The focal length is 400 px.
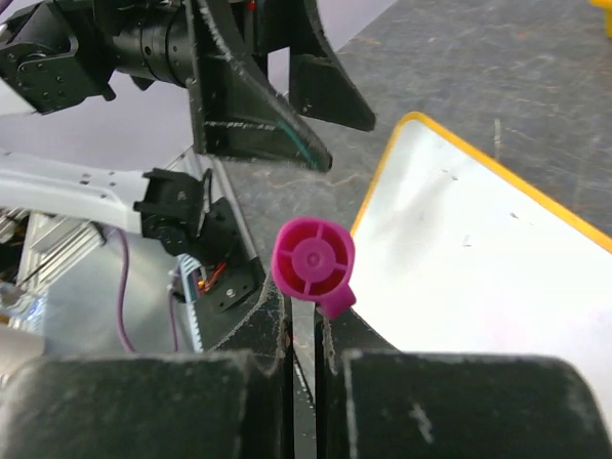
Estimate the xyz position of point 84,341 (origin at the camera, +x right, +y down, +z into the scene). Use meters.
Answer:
(-0.371, 0.188, 0.669)

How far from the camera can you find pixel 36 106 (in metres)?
0.30

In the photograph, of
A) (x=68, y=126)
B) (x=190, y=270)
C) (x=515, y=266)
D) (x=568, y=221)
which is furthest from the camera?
(x=68, y=126)

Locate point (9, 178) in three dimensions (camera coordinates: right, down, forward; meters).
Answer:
(-0.316, -0.054, 0.427)

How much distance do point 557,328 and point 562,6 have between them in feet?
1.48

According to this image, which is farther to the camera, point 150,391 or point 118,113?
point 118,113

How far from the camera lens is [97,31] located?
28.0 cm

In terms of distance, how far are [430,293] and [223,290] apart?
12.28 inches

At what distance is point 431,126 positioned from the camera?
0.30 meters

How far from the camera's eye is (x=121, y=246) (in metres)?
0.76

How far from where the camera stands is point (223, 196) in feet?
2.16

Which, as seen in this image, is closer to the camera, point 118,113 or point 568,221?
point 568,221

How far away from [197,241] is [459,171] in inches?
13.63

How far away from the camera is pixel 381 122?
54.7 cm

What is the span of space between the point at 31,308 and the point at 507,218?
895 millimetres

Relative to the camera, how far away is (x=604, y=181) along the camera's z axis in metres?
0.35

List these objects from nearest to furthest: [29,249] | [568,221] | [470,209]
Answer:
[568,221]
[470,209]
[29,249]

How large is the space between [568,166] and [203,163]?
58.2 cm

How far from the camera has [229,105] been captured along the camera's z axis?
246mm

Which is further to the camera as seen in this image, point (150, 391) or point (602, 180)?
point (602, 180)

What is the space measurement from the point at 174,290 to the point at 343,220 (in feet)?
0.94

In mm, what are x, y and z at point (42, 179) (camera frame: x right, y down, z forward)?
(-287, -54, 436)

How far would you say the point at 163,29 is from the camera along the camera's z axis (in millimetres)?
274
